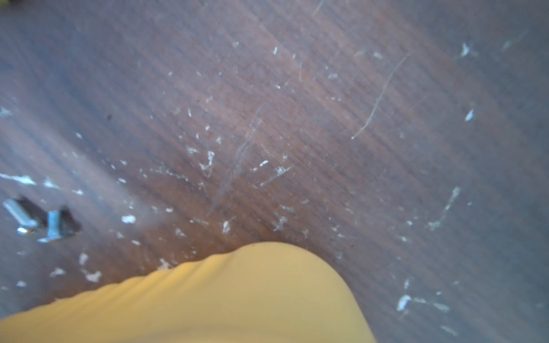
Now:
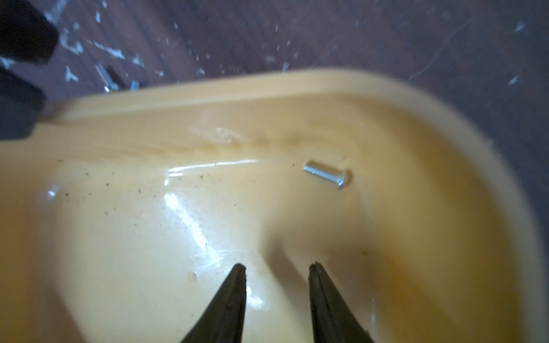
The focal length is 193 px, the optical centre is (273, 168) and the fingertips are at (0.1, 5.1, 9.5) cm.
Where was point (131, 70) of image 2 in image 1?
[46, 195]
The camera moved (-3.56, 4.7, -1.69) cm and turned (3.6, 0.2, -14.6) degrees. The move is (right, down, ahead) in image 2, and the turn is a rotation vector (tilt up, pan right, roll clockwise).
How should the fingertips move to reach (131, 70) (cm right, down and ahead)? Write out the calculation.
Same point in image 1: (46, 195)
Lens distortion: small
Corrected for the turn = (46, 195) rotated by (-3.6, -0.2, 14.6) degrees = (43, 149)
Disparity in x = 43 - 131 = -88 px
Pixels from centre = 43 - 273 = -230 px
Depth = (focal length × move right - pixels from centre × move ahead) / disparity = (193 × (-3.56) - (-230) × (-1.69)) / (-88) = (-687.08 - 388.7) / (-88) = -1075.78 / (-88) = 12.2 cm
Right of the camera ≈ -9.1 cm
Down from the camera ≈ -5.9 cm
Offset = (right, down, depth) - fingertips = (-9.1, -5.9, 12.2) - (0.1, 5.1, 9.5) = (-9.2, -11.0, 2.7) cm
If I closed now, would that point be between the fingertips? no
